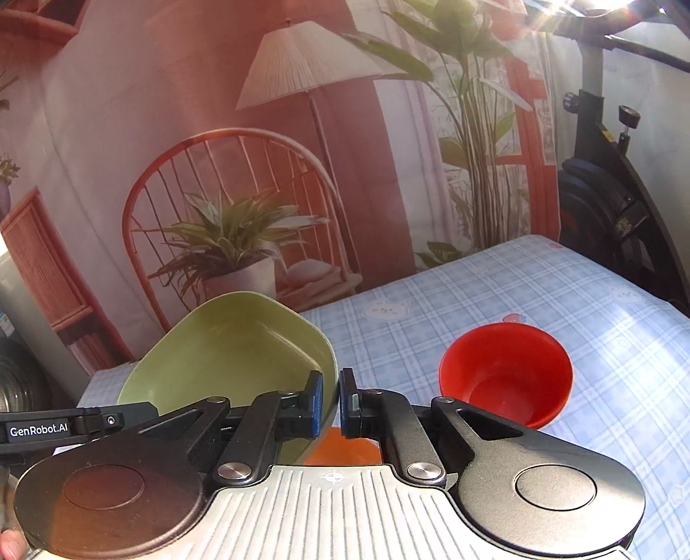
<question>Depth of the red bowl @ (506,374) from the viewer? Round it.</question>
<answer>11 in.</answer>
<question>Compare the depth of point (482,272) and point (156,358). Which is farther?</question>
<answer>Point (482,272).</answer>
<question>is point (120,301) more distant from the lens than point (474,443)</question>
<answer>Yes.</answer>
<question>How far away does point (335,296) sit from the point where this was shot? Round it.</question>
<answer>25 in.</answer>
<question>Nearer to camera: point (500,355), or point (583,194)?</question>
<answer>Point (500,355).</answer>
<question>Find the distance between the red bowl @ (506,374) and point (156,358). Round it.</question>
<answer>12 in.</answer>
